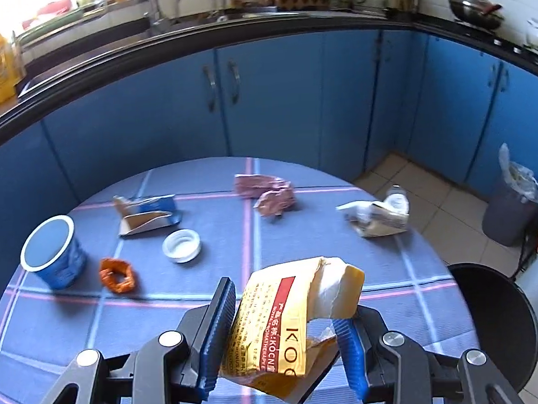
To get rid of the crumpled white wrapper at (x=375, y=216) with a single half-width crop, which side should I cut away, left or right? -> right
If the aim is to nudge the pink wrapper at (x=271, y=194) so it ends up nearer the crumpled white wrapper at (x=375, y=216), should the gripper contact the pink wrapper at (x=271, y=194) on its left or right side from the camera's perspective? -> left
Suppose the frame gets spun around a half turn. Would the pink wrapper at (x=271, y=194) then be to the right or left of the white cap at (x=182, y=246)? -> left
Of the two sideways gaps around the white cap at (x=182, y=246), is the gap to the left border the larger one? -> no
